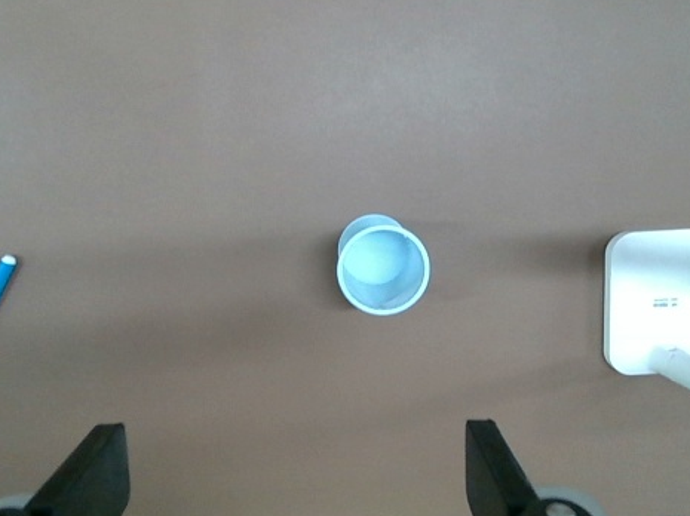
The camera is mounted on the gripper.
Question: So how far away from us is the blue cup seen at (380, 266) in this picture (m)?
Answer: 0.649 m, roughly.

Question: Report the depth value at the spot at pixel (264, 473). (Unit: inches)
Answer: About 27.5 in.

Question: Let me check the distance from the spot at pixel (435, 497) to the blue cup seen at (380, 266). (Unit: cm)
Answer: About 29.6 cm.

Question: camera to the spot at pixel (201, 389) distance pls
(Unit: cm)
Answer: About 67.6 cm from the camera.

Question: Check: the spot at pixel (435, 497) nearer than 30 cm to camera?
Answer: No

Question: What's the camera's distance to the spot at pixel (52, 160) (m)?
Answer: Depth: 0.622 m.

